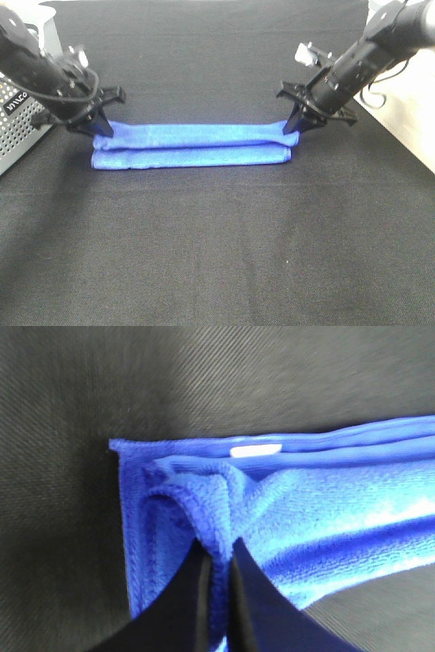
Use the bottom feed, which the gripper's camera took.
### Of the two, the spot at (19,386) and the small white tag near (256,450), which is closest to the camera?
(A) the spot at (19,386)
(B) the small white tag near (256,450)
A

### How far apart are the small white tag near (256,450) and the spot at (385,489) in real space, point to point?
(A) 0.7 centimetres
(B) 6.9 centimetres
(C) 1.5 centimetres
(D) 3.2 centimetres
B

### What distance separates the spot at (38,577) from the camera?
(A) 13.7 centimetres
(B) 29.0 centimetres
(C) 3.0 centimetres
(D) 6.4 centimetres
A

